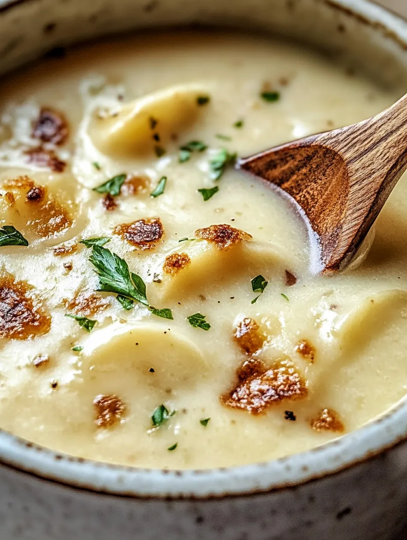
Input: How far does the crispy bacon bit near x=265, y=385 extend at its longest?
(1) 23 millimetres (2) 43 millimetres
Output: 1
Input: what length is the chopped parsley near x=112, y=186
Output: 11 millimetres
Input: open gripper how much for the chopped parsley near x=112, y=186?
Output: 6 millimetres
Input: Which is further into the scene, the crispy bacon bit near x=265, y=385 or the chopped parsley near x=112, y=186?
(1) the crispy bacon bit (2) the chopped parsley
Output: 2
